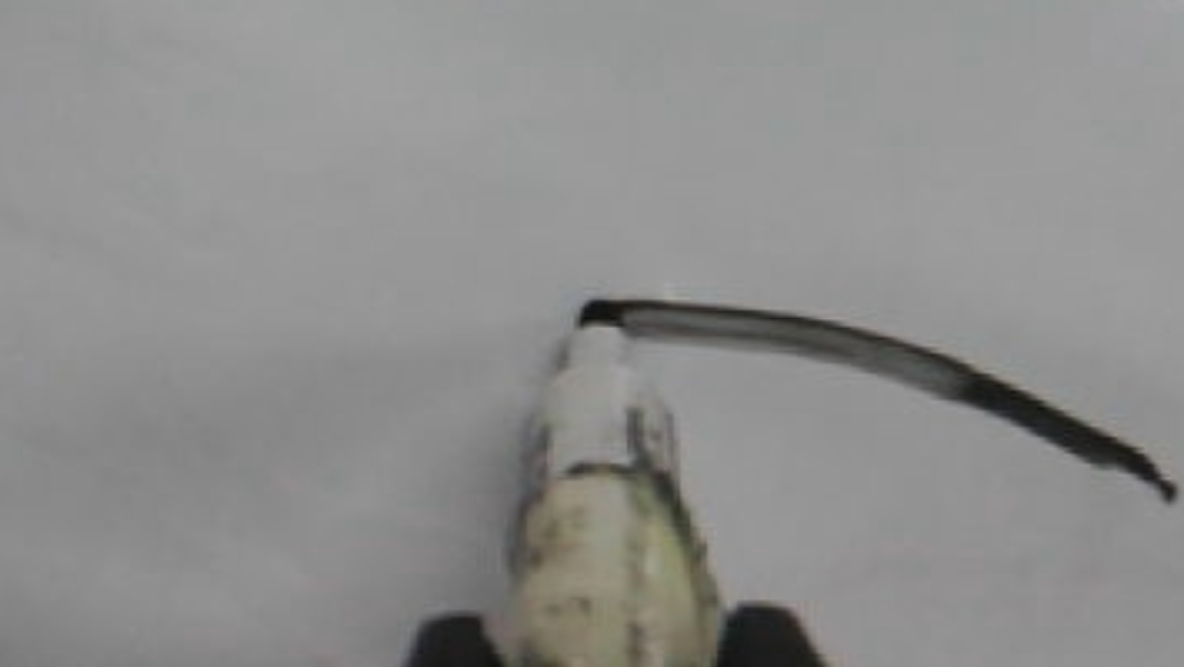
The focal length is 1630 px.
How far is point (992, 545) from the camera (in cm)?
18.0
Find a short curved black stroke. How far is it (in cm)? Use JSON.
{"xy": [878, 355], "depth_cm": 17.7}
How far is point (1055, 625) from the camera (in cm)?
18.1
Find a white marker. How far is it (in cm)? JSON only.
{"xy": [615, 531], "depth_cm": 13.0}
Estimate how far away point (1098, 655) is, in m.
0.181
